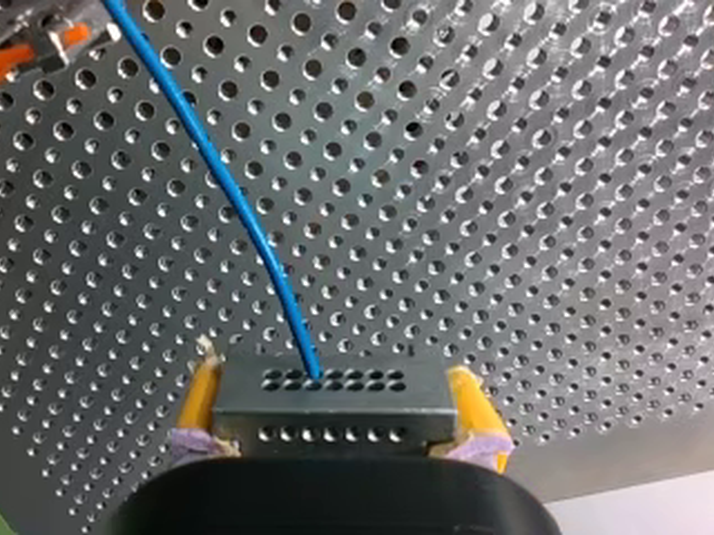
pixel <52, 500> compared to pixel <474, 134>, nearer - pixel <474, 134>
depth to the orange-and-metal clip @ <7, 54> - 14.1 cm
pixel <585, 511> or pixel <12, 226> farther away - pixel <585, 511>
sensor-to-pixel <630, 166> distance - 34.8 cm
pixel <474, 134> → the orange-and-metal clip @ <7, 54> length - 23.5 cm
